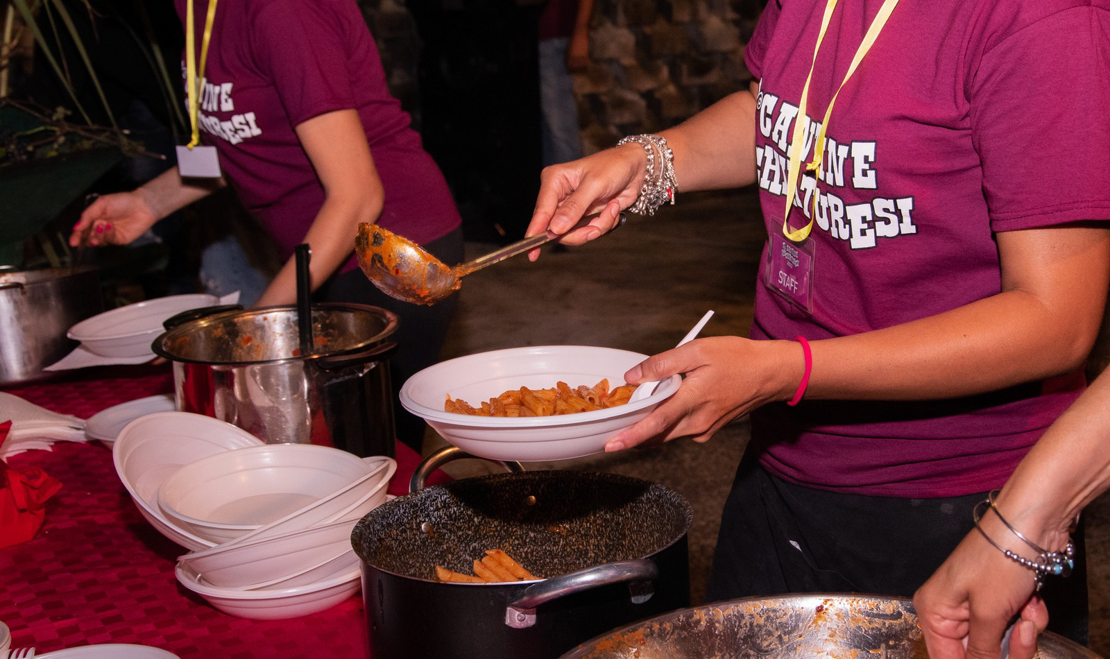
Q: Which one is deeper in the image, the beaded bracelet at pixel (1043, 556) or the white napkin at pixel (101, 359)?
A: the white napkin
Q: Actual length of the penne pasta in bowl at pixel (538, 401), please.
A: about 0.206 m
Q: Please estimate how far the white napkin at pixel (101, 359) lies from the penne pasta in bowl at pixel (538, 401).
A: about 0.794 m
Q: Ignore everything else; how wide is the white plastic spoon at pixel (687, 338)?
A: about 0.027 m
Q: How long is it, the beaded bracelet at pixel (1043, 556)?
A: about 0.067 m
